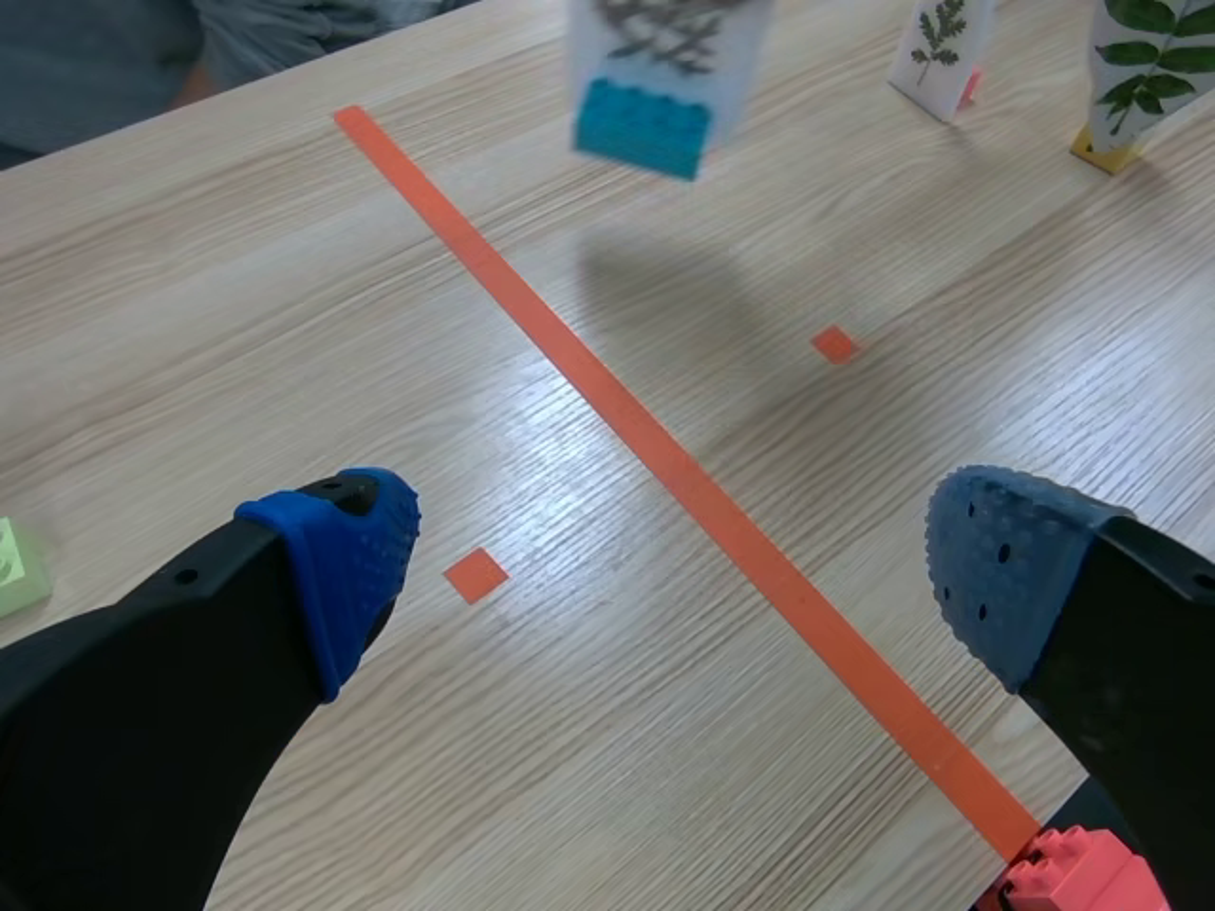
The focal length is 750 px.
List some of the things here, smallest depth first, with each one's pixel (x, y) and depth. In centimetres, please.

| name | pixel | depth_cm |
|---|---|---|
| light green toy block | [25, 581] | 29.6 |
| orange tape strip | [845, 651] | 30.5 |
| orange tape square | [475, 576] | 31.8 |
| white card with leaf | [691, 52] | 33.8 |
| blue toy block | [654, 131] | 35.6 |
| orange tape square | [832, 342] | 39.0 |
| white card with leaf | [1149, 59] | 41.4 |
| yellow toy block | [1117, 160] | 46.0 |
| white card with leaf | [942, 44] | 46.5 |

